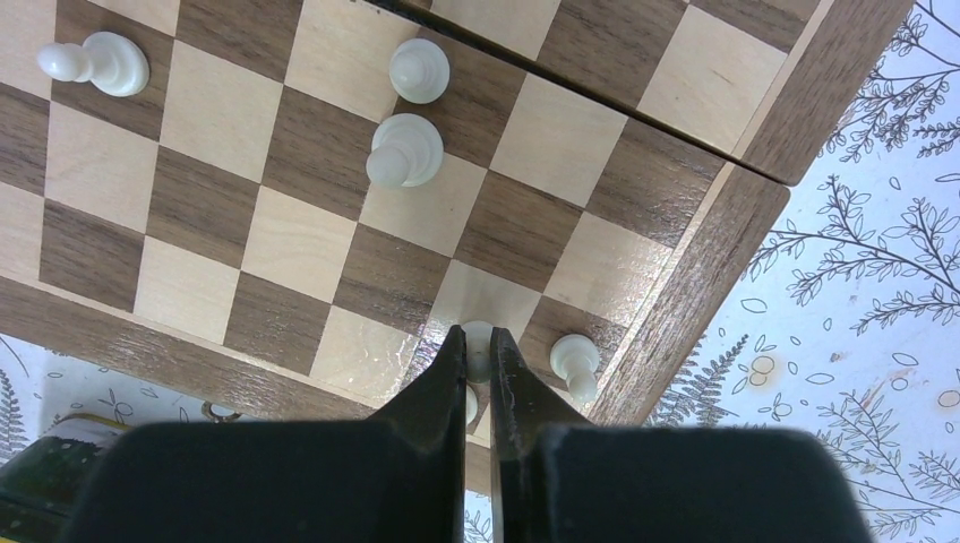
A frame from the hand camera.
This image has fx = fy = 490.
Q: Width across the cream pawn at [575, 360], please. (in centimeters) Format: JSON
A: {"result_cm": 1.4}
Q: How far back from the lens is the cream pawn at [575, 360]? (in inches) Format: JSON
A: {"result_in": 6.1}
